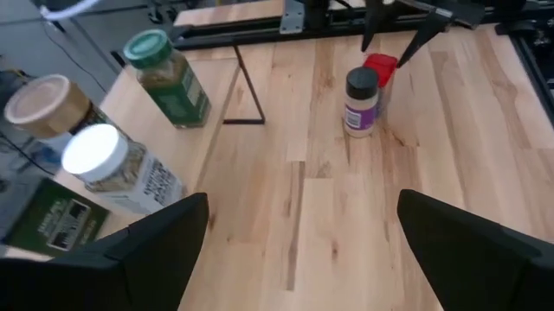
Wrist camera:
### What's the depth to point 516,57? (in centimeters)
49.5

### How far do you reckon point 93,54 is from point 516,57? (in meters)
2.981

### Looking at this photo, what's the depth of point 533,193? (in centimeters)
36.7

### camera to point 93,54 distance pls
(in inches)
97.8

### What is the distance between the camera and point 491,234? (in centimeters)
7.0

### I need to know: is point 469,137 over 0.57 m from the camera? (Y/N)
N

